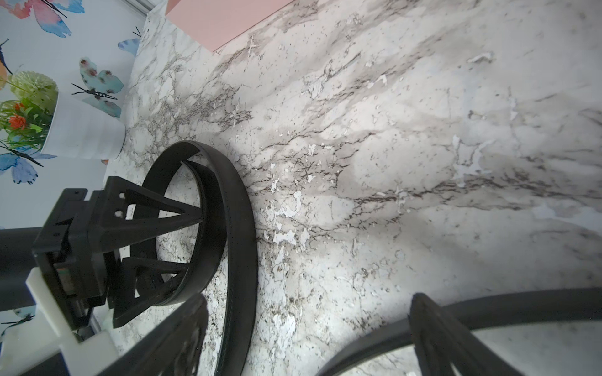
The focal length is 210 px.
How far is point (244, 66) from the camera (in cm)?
28.1
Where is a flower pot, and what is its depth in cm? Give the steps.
Pixel: (86, 135)
Opposite edges: (79, 157), (94, 107)
Span in the image = √((94 − 79)² + (157 − 107)²) = 52 px
Physical span ≈ 10.9 cm
Depth = focal length × physical span ÷ span in the image = 210 × 10.9 ÷ 52 = 44.0 cm
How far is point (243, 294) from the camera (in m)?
0.187
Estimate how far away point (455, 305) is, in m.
0.118
